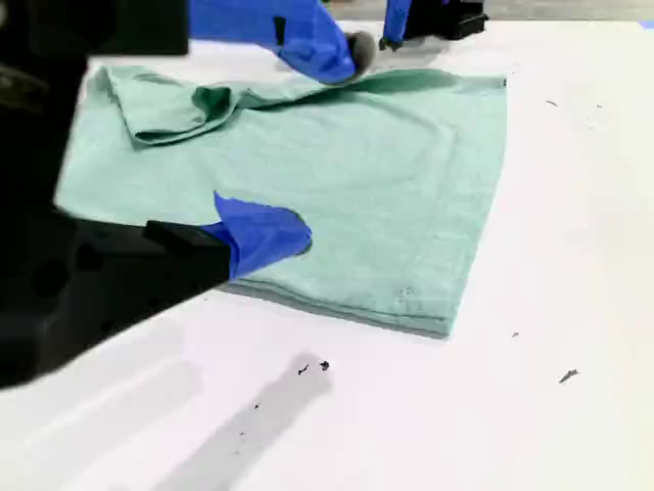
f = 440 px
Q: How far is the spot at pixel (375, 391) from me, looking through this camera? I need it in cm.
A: 13.3 cm
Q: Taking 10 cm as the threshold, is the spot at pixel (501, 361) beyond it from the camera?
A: yes
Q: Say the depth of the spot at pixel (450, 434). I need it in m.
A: 0.121 m
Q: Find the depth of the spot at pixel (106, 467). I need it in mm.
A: 118 mm
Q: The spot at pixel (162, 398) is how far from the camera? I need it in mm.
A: 134 mm
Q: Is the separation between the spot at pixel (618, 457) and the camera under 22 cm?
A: yes
